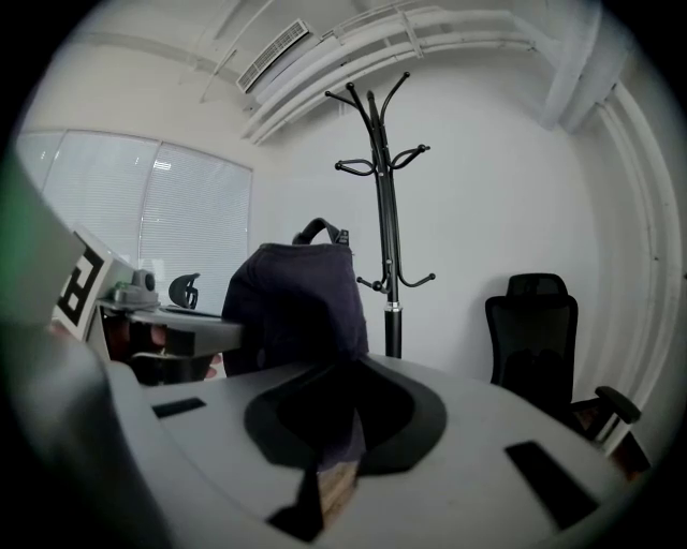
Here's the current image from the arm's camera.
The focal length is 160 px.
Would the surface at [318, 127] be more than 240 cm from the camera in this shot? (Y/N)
N
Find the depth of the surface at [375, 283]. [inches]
Roughly 12.3 in from the viewpoint.
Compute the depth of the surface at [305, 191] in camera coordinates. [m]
It's 1.489 m away.
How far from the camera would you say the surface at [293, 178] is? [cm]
About 159.6 cm.
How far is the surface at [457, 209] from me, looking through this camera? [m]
Roughly 0.815 m.
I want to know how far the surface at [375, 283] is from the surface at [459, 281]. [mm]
About 794 mm.
